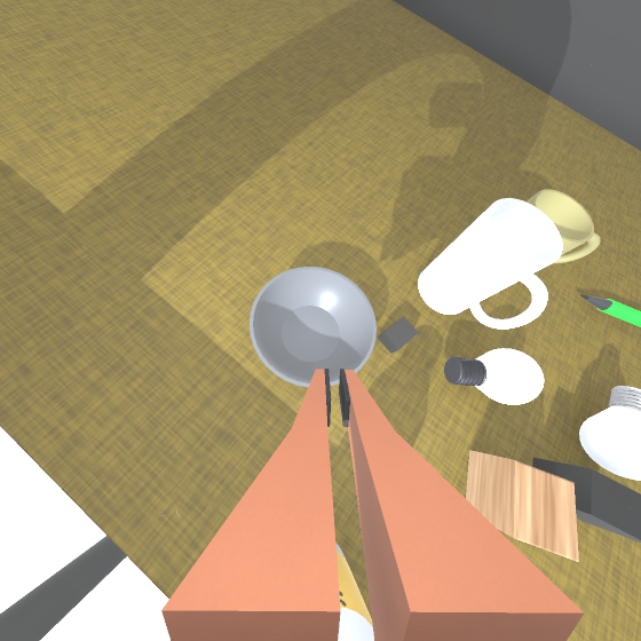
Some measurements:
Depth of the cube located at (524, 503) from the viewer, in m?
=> 0.175 m.
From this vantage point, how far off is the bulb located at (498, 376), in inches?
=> 8.4 in.
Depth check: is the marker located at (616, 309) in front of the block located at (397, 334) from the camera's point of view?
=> No.
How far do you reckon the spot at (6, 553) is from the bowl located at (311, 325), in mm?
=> 649 mm.
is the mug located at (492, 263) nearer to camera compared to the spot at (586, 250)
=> Yes.
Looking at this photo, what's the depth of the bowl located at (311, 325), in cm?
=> 24.5 cm.
